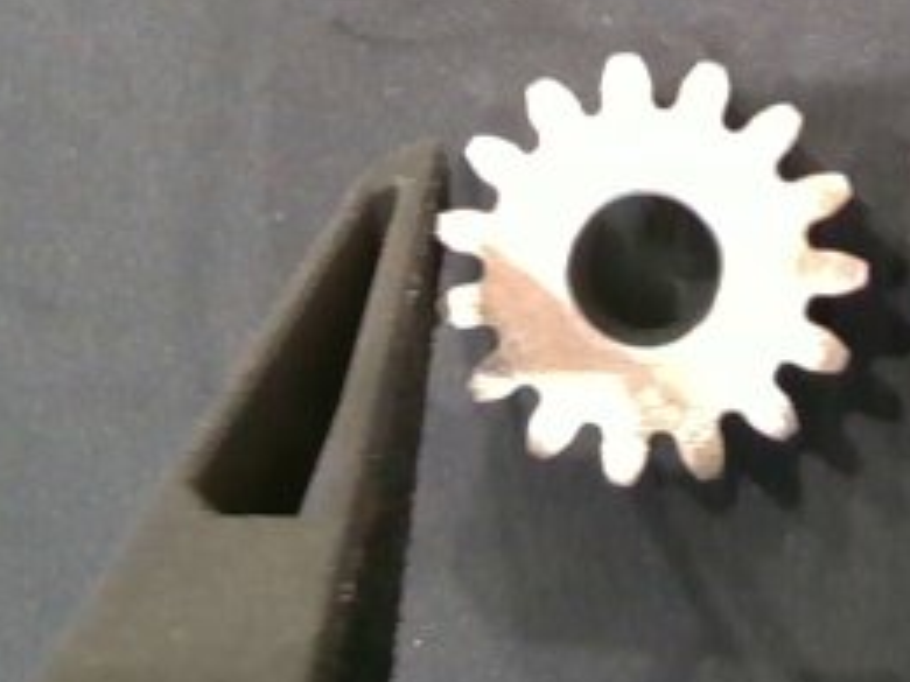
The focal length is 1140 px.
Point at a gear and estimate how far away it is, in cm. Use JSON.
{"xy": [659, 271], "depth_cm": 13.2}
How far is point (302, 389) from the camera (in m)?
0.089
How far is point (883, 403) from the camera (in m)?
0.133
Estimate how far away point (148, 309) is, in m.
0.140
